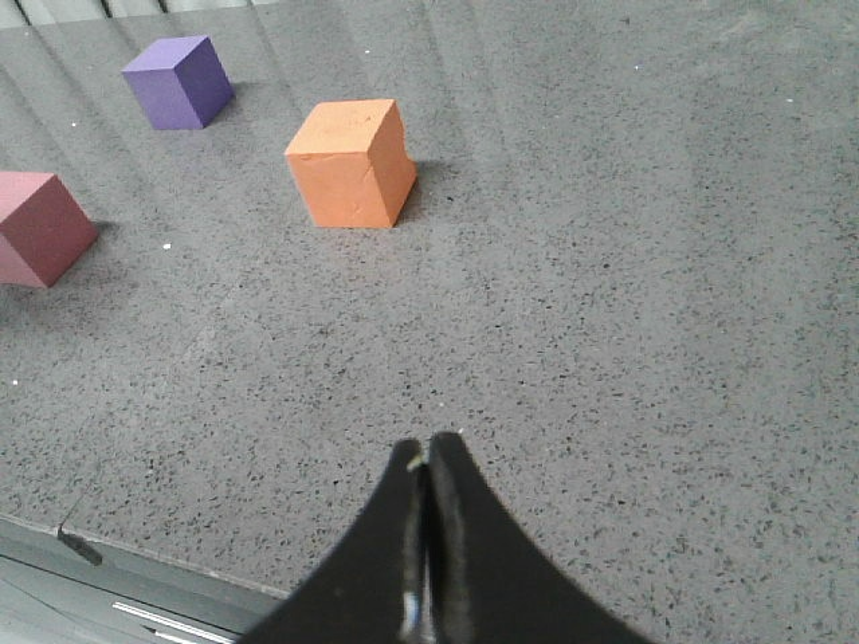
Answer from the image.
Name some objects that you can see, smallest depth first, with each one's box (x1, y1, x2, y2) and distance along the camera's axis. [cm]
- orange cube: [285, 99, 416, 228]; 41.7 cm
- red cube: [0, 172, 98, 287]; 47.5 cm
- purple cube: [122, 36, 234, 129]; 58.2 cm

